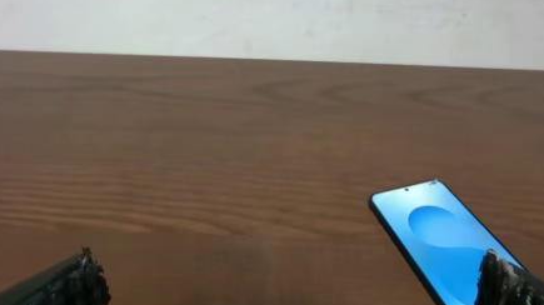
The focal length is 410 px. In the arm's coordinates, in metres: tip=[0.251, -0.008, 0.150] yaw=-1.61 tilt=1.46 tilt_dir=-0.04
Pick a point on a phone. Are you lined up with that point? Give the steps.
Phone: pixel (444, 240)
Where the gripper would land if lowered straight down: below the image
Error right in the image ≈ 0.121 m
Error up in the image ≈ 0.161 m
Image right, in the arm's axes = (cos(yaw), sin(yaw)) = (cos(-1.61), sin(-1.61)) = (-0.039, -0.999)
Image up, in the arm's axes = (-sin(yaw), cos(yaw)) = (0.999, -0.039)
Move = error right · image right + error up · image up = 0.121 · (-0.039, -0.999) + 0.161 · (0.999, -0.039) = (0.156, -0.127) m
New position = tip + move = (0.251, -0.008) + (0.156, -0.127) = (0.407, -0.135) m
Distance to move = √(0.156² + (-0.127)²) = 0.201 m
Lined up (within 0.02 m)? 0.201 ≥ 0.02, so no
